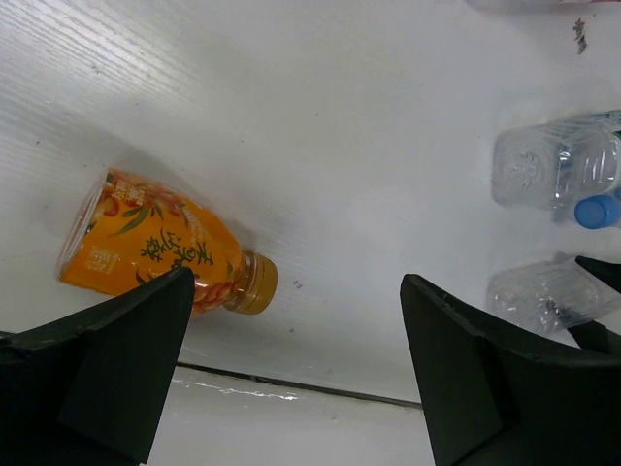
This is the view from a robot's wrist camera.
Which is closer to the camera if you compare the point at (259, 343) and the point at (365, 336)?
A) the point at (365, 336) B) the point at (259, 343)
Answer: B
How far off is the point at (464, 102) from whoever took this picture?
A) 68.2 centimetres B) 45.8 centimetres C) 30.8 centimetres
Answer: C
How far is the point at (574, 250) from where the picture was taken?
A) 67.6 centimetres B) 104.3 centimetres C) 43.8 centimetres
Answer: C
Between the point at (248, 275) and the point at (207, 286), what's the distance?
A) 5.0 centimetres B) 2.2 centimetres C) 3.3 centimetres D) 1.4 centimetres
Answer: C
